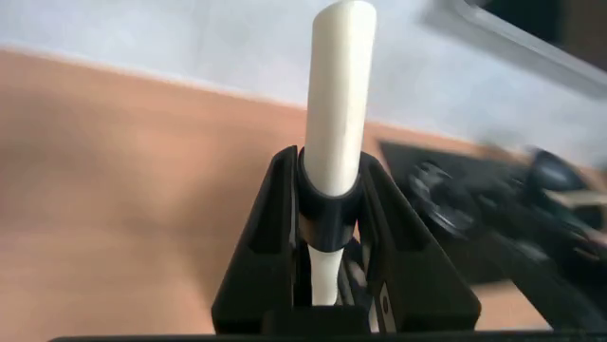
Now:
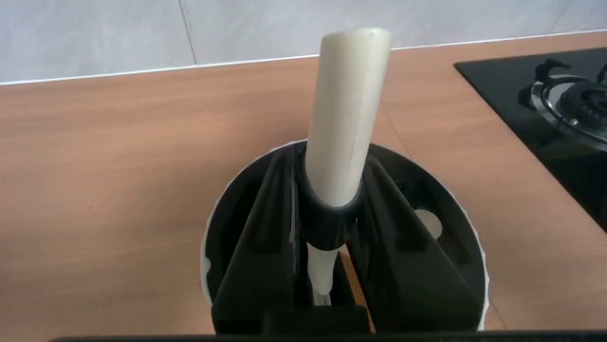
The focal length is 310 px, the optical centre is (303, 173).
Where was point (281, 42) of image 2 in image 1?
[265, 84]
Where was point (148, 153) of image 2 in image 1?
[148, 161]
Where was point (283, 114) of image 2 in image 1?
[258, 150]
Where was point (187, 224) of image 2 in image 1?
[180, 231]
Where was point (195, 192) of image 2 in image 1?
[188, 205]
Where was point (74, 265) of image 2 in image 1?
[88, 252]
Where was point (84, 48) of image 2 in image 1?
[91, 41]
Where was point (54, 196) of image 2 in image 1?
[64, 186]
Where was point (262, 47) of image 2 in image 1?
[249, 83]
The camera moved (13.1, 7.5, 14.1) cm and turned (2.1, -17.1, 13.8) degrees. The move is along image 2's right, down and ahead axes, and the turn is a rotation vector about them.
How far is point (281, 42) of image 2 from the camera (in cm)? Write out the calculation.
In image 1: (265, 84)
Lens distortion: small
Without the rotation = (265, 84) rotated by (-2.1, 17.1, -13.8) degrees = (339, 97)
Disparity in x = 339 - 281 = 58 px
Pixels from centre = 339 - 303 = 36 px
Depth = (focal length * move right - pixels from centre * move ahead) / disparity = (310 * 13.1 - 36 * 14.1) / 58 = (4061 - 507.6) / 58 = 3553.4 / 58 = 61.3 cm
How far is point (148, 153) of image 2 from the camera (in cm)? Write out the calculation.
In image 1: (148, 161)
Lens distortion: small
Without the rotation = (148, 161) rotated by (-2.1, 17.1, -13.8) degrees = (253, 196)
Disparity in x = 253 - 148 = 105 px
Pixels from centre = 253 - 303 = -50 px
Depth = (focal length * move right - pixels from centre * move ahead) / disparity = (310 * 13.1 - (-50) * 14.1) / 105 = (4061 - (-705)) / 105 = 4766 / 105 = 45.4 cm
